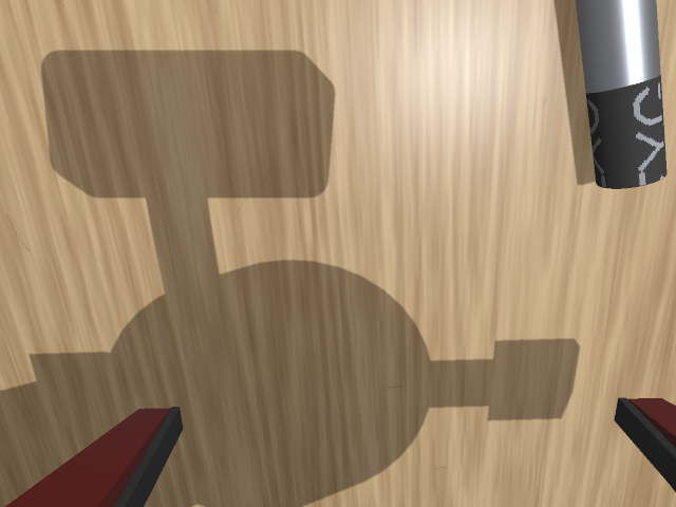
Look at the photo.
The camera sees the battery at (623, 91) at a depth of 0.095 m.
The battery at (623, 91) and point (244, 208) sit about 0.091 m from each other.
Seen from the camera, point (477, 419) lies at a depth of 0.139 m.
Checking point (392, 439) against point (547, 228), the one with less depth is point (547, 228).
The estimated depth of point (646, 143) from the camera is 0.098 m.
